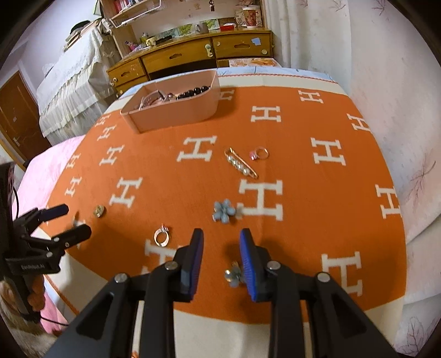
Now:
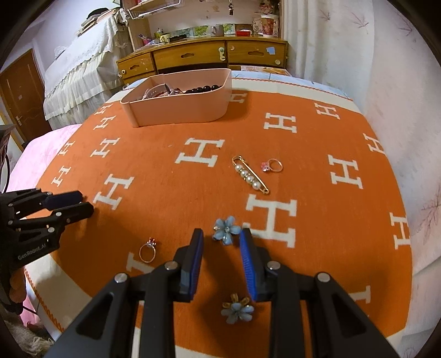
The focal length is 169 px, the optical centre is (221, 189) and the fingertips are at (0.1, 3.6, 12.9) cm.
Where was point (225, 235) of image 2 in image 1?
[223, 215]
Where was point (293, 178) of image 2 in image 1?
[279, 161]
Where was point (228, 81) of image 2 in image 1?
[216, 80]
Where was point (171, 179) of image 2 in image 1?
[174, 175]
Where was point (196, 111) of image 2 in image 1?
[190, 113]
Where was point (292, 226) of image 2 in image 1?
[279, 202]
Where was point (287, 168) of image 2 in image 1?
[273, 154]
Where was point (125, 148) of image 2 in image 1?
[130, 153]
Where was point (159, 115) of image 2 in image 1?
[157, 120]
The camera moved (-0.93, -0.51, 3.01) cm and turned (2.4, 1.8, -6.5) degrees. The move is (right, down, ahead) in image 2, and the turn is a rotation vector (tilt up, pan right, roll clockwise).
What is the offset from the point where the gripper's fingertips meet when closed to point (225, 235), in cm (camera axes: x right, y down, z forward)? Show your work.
In image 1: (223, 215)
Lens distortion: too large to triangulate
Depth ≈ 12.6 cm
Right of the camera = (x − centre x) × depth / focal length = (225 − 221) × 12.6 / 169 = 0.3 cm
Down from the camera = (y − centre y) × depth / focal length = (235 − 189) × 12.6 / 169 = 3.4 cm
From the fingertips = (right, down, depth) − fingertips = (0.3, 3.4, 12.6) − (0.1, 3.6, 12.9) = (0.2, -0.2, -0.3) cm
Between the fingers? yes
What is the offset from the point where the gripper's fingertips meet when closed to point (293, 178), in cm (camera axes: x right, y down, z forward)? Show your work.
In image 1: (279, 161)
Lens distortion: too large to triangulate
Depth ≈ 15.8 cm
Right of the camera ≈ 7.3 cm
Down from the camera ≈ -1.2 cm
From the fingertips = (right, down, depth) − fingertips = (7.3, -1.2, 15.8) − (0.1, 3.6, 12.9) = (7.2, -4.8, 2.9) cm
Between the fingers? no
